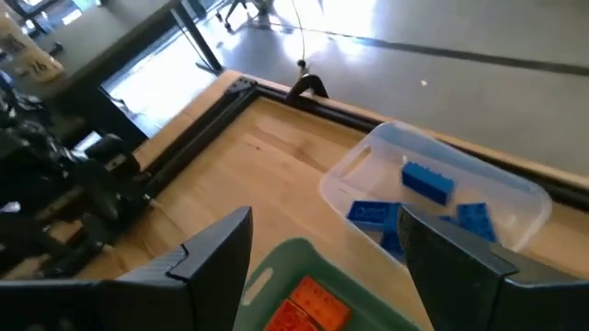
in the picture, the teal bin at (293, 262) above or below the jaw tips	below
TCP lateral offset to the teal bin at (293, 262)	left 2 centimeters
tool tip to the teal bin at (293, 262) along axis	19 centimeters
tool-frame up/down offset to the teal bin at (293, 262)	down 17 centimeters
